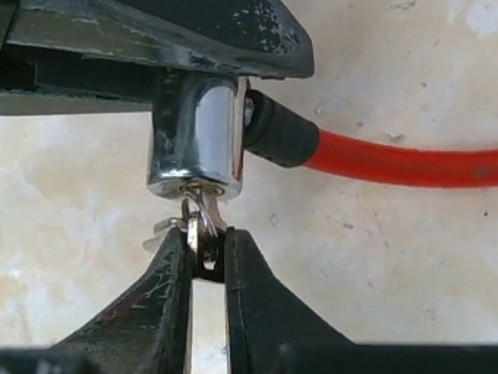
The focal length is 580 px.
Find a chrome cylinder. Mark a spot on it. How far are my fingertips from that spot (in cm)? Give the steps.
Where the fingertips would meet: at (216, 239), depth ≈ 14.9 cm
Chrome cylinder: at (197, 153), depth ≈ 14.0 cm
Forward = object depth - fingertip depth = 14.0 - 14.9 = -0.9 cm
Right of the fingertips ≈ -0.5 cm
Down from the fingertips ≈ -2.2 cm
Straight-line distance = √(forward² + right² + down²) = √((-0.9)² + (-0.5)² + (-2.2)²) = 2.4 cm
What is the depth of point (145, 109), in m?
0.172
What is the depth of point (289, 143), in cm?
16.1
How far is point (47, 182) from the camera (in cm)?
25.0
